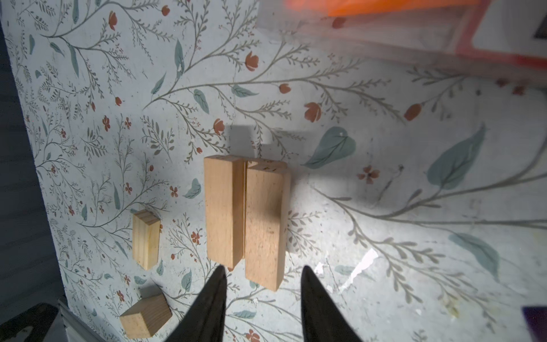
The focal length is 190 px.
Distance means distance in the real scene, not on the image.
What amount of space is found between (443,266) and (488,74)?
0.093 meters

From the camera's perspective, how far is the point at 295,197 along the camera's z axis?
13.9 cm

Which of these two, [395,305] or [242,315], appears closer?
[395,305]

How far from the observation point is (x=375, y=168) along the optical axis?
11.3 centimetres

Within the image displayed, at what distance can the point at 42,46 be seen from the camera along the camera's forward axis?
0.907 ft

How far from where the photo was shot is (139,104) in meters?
0.200

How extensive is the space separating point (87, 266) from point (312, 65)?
467 millimetres

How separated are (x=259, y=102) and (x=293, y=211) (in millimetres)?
78

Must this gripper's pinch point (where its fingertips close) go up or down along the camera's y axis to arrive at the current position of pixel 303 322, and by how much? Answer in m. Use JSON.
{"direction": "down", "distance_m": 0.017}

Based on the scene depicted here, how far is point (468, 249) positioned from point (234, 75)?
0.566 feet

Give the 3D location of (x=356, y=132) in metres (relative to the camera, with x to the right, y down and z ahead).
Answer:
(0.055, -0.019, 0.114)

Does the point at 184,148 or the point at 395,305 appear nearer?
the point at 395,305

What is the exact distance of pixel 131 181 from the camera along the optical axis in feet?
0.761

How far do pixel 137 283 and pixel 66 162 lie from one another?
215 millimetres

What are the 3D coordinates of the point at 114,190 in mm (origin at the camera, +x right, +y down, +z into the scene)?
(-198, 30, 254)

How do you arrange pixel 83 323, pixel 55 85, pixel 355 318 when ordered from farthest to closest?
pixel 83 323
pixel 55 85
pixel 355 318

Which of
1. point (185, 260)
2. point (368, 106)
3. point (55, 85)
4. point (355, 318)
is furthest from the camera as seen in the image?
point (55, 85)

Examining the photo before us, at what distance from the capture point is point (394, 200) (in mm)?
111

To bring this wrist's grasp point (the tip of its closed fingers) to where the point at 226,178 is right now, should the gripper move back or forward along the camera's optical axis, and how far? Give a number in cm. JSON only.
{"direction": "forward", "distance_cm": 3.3}

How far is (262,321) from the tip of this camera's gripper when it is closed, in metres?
0.113

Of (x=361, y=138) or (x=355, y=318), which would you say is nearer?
(x=361, y=138)

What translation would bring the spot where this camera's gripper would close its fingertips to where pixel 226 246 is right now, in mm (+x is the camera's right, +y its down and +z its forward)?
(-26, 3, 44)

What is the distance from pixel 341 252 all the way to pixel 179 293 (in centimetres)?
20.0

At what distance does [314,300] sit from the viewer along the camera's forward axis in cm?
7.3

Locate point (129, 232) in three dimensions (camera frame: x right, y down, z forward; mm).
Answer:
(-179, 82, 255)

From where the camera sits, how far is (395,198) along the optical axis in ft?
0.364

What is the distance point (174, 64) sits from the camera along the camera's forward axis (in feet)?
0.556
